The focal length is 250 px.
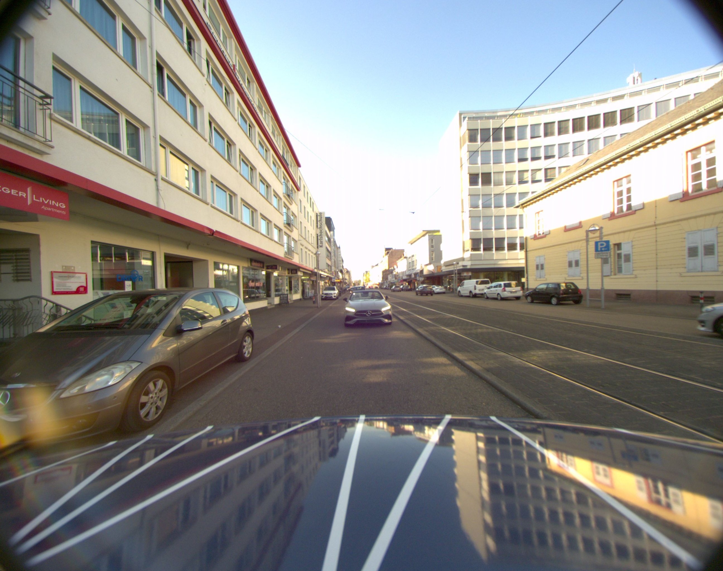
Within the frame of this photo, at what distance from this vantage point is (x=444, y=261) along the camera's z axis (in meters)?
47.4

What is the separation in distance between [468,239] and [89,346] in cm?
4043

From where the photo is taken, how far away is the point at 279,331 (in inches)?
388

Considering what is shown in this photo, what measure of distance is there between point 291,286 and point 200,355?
75.1ft

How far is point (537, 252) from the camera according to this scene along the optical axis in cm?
2318

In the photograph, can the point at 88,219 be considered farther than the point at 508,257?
No

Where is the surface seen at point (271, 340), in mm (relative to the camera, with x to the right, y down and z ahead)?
(-2952, 1669, 8182)

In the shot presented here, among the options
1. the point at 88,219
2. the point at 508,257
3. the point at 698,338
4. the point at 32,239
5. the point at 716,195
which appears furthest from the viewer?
the point at 508,257

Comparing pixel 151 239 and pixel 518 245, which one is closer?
pixel 151 239

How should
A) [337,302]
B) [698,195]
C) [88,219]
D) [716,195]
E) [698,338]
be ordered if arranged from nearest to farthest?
[88,219], [698,338], [716,195], [698,195], [337,302]

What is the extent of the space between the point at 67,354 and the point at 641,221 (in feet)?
75.8

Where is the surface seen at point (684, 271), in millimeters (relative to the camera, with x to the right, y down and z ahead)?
(16255, -828, 12837)

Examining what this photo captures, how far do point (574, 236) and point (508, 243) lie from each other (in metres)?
24.5

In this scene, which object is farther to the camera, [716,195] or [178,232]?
[716,195]

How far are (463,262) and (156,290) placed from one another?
34931 mm

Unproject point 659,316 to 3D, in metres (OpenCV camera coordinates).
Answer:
(12.69, 1.19, 10.87)

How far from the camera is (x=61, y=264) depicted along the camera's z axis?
18.3 feet

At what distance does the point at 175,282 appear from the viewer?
11790 mm

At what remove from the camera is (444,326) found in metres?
9.56

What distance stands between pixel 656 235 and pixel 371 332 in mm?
17112

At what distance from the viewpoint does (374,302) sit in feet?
34.6

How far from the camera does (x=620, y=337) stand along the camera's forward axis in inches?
272

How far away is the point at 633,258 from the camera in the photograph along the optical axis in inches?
595
